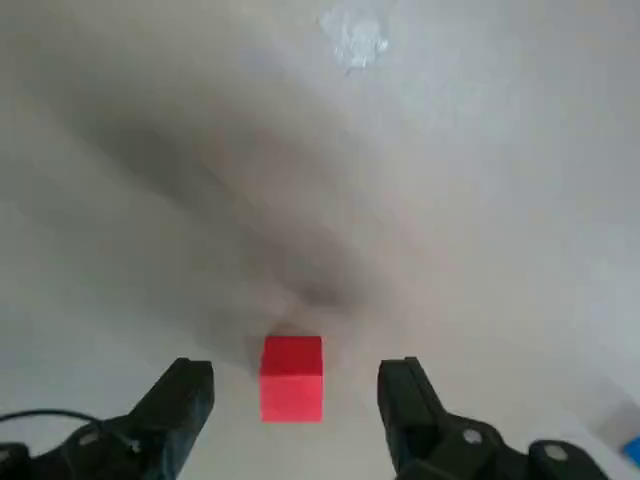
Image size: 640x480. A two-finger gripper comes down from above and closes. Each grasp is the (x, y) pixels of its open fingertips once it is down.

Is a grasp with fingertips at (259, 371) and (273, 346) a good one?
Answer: No

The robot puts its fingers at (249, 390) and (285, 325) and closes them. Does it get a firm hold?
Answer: Yes

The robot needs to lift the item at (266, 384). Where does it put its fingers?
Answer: [[246, 366], [338, 365]]

